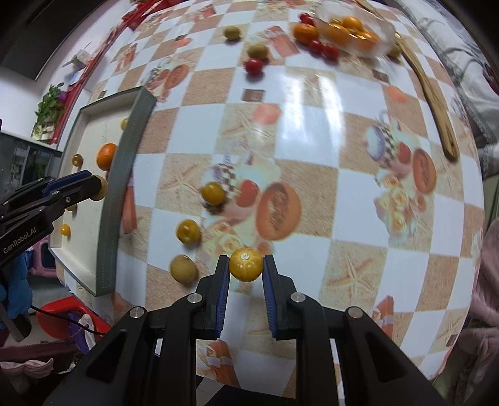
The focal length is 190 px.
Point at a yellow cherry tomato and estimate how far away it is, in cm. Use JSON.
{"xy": [245, 264], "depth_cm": 11.1}
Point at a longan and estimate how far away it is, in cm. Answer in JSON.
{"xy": [183, 269], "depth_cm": 16.9}
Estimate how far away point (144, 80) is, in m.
0.242
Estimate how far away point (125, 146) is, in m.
0.198
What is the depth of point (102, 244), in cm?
18.8
